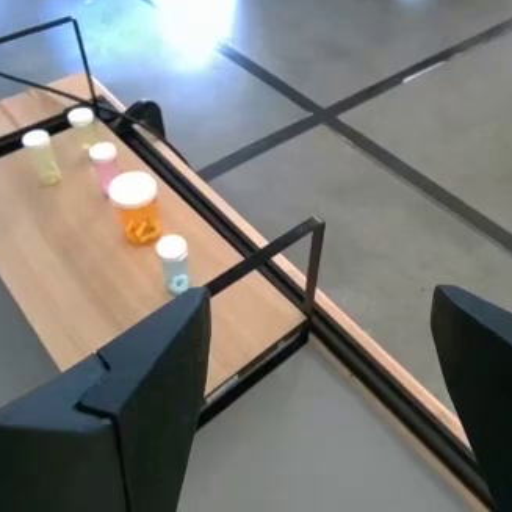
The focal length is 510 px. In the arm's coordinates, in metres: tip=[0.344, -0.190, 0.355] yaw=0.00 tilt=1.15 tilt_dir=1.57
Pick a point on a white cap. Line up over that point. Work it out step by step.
White cap: pixel (133, 185)
Spot straight below the gripper: below the picture
Offset right in the picture ≈ -0.155 m
Offset up in the picture ≈ 0.312 m
Picture right, in the arm's axes = (cos(yaw), sin(yaw)) = (cos(0.00), sin(0.00)) = (1.000, 0.000)
Picture up, in the arm's axes = (-sin(yaw), cos(yaw)) = (0.000, 1.000)
Move = offset right · picture right + offset up · picture up = -0.155 · (1.000, 0.000) + 0.312 · (0.000, 1.000) = (-0.155, 0.312) m
Goal = tip + move = (0.344, -0.190) + (-0.155, 0.312) = (0.189, 0.122) m
Length of the move = √((-0.155)² + 0.312²) = 0.348 m
Lined up to begin with (within 0.02 m)? 0.348 ≥ 0.02, so no
